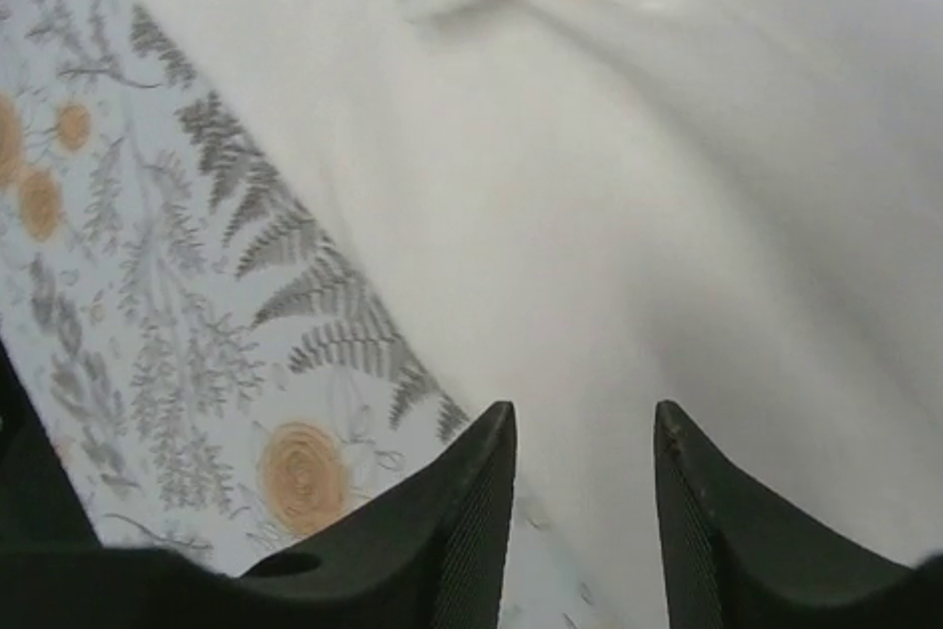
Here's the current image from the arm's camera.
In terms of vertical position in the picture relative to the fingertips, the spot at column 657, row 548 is further down.
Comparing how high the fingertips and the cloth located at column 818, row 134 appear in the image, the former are lower.
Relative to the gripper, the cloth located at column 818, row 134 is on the right.
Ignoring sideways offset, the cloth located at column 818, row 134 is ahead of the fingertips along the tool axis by 6.4 cm.
